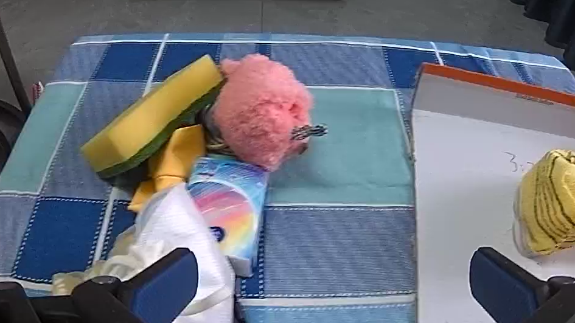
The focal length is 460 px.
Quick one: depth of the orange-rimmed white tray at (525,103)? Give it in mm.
about 390 mm
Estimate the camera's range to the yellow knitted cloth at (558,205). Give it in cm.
about 27.7 cm
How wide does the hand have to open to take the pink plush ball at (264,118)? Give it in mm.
about 64 mm
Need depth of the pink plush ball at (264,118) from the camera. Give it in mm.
about 282 mm
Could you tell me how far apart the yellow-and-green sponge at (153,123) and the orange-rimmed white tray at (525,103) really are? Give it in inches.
about 12.2 in
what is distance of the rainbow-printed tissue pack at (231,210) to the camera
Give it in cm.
about 27.8 cm
